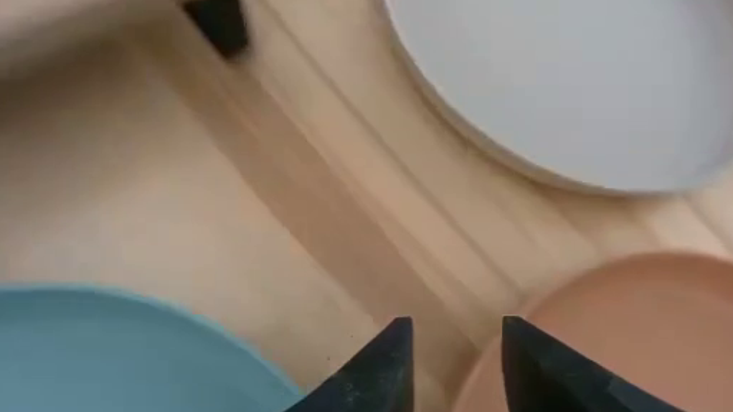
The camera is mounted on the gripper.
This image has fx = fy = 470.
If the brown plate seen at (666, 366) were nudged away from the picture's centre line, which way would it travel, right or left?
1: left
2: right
2

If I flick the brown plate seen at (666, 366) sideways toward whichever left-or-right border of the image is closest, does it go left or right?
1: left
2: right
2

